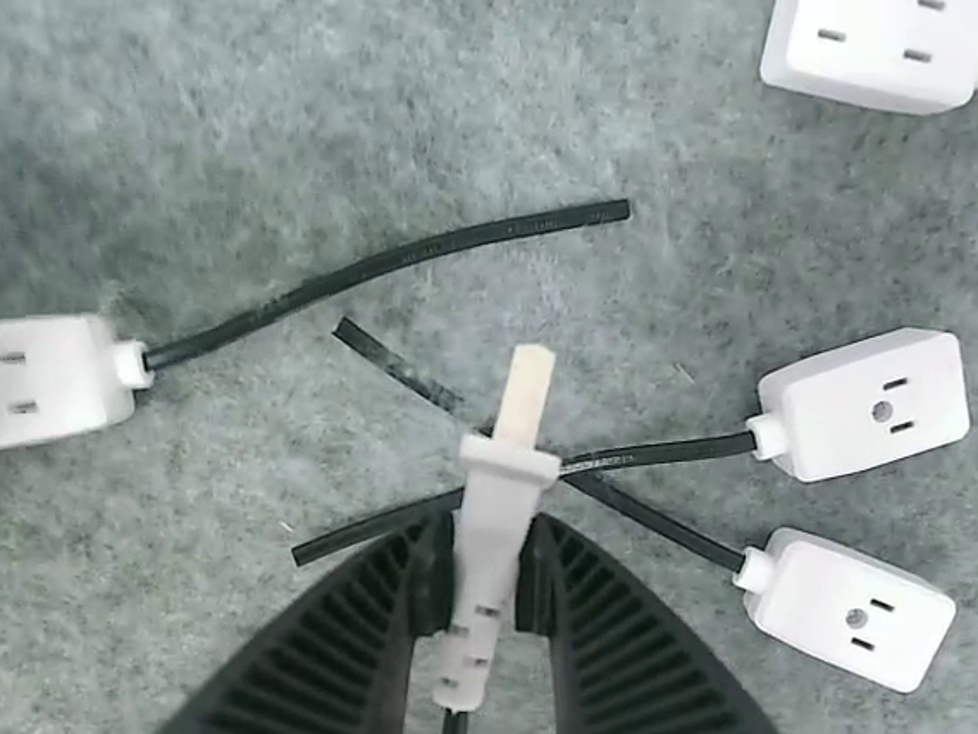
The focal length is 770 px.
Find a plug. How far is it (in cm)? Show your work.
Position in the image: (878, 400)
Opposite edges: (757, 438), (963, 375)
Apparent span = √((963 − 757)² + (438 − 375)²) = 215 px
Physical span ≈ 5.6 cm
Distance = focal length × physical span ÷ apparent span = 770 × 5.6 ÷ 215 = 20.1 cm
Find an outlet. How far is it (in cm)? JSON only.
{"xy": [894, 55], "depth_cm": 19.0}
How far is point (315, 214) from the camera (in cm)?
20.1
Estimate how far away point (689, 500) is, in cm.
22.4
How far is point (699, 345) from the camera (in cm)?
21.5
